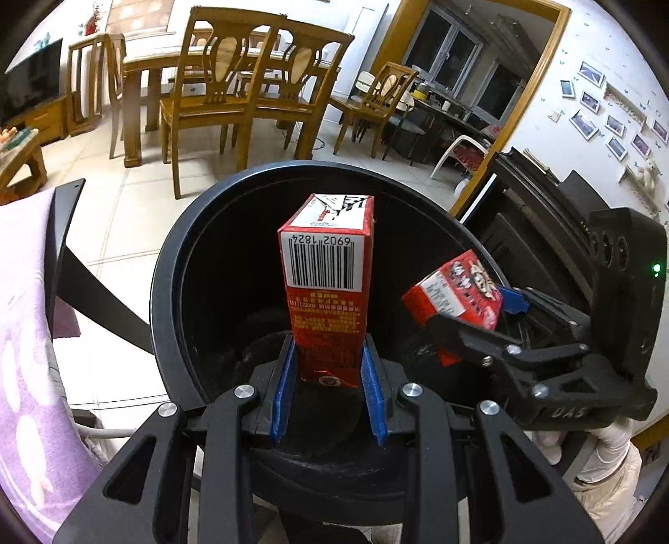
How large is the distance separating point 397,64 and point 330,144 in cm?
110.5

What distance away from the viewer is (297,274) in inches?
3.61

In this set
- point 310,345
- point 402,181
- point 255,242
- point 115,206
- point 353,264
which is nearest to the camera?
point 353,264

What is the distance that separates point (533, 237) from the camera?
116.4 centimetres

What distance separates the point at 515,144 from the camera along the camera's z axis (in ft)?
4.413

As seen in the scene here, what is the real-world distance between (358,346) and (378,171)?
232.1cm

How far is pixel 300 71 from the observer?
42.36 inches

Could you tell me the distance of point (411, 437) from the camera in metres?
0.063

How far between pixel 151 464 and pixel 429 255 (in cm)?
28.0

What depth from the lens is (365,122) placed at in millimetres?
2441

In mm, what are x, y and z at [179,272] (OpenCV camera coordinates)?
(-76, -5, 116)

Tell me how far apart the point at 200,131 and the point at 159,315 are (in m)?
2.365

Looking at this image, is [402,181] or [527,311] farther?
[402,181]

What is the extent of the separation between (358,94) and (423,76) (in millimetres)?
1496

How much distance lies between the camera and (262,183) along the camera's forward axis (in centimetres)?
18.7

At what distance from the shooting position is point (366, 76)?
2.167 metres

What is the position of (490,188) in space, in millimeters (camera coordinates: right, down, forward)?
(1040, -594, 1346)

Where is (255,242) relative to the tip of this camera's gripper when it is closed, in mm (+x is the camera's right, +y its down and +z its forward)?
(-59, -66, 73)

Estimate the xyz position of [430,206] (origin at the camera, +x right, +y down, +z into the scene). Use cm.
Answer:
(10.4, -7.7, 24.3)

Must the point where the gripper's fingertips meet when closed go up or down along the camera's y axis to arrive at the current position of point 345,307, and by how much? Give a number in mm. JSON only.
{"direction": "up", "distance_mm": 25}

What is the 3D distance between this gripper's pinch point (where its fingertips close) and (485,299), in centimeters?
10.4

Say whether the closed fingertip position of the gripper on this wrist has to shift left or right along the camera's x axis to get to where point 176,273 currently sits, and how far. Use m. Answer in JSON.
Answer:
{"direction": "left", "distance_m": 0.076}

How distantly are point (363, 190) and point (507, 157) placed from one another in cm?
151.8

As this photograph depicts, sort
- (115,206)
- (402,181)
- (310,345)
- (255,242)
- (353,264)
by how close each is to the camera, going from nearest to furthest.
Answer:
(353,264), (310,345), (255,242), (115,206), (402,181)

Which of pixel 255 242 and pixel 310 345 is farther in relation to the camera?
pixel 255 242

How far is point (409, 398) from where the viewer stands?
0.235ft

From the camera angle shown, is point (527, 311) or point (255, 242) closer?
point (527, 311)
